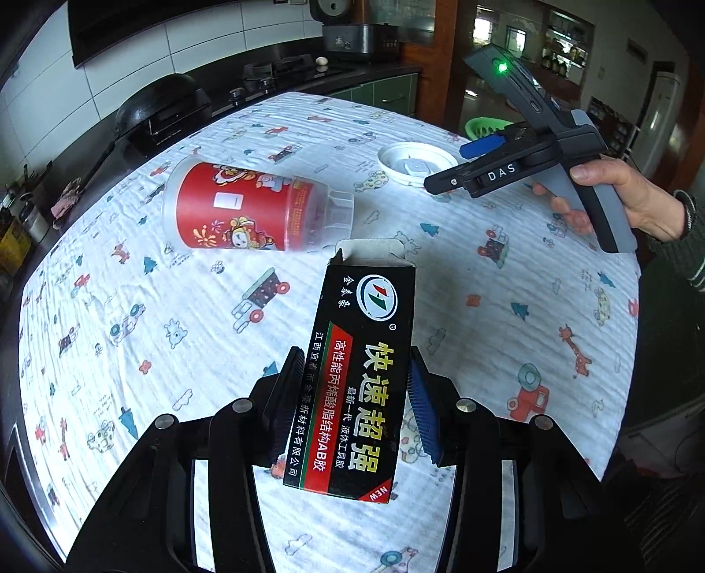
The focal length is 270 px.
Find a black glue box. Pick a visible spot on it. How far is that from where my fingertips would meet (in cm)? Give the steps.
Where the fingertips would meet: at (354, 355), depth: about 13.1 cm
Black glue box: at (361, 348), depth: about 11.0 cm
Ahead = object depth - fingertip depth = 11.0 - 13.1 = -2.1 cm
Right of the fingertips: about 0.3 cm
Down from the fingertips: about -0.8 cm
Distance = sqrt(ahead^2 + right^2 + down^2) = sqrt((-2.1)^2 + 0.3^2 + (-0.8)^2) = 2.3 cm
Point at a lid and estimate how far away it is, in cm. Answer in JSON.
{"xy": [414, 165], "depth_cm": 29.7}
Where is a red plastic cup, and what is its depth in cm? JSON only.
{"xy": [247, 207], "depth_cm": 18.0}
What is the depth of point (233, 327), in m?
0.19
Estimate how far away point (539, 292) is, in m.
0.20
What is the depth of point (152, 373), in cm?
16.6
